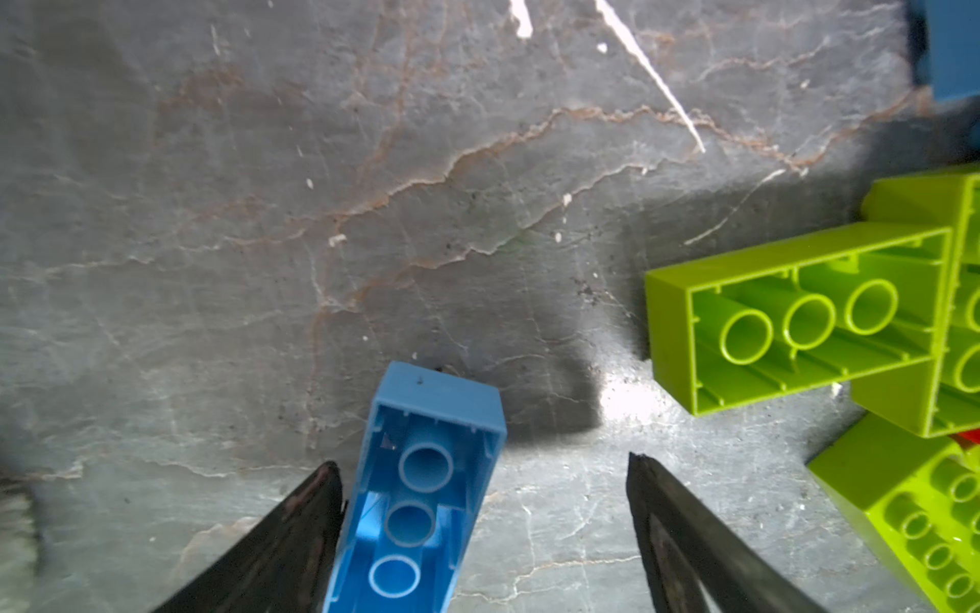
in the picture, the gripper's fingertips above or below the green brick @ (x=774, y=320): below
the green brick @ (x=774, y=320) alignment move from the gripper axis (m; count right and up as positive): [+0.07, +0.04]
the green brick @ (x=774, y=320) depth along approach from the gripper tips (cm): 1
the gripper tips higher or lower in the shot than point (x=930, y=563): higher
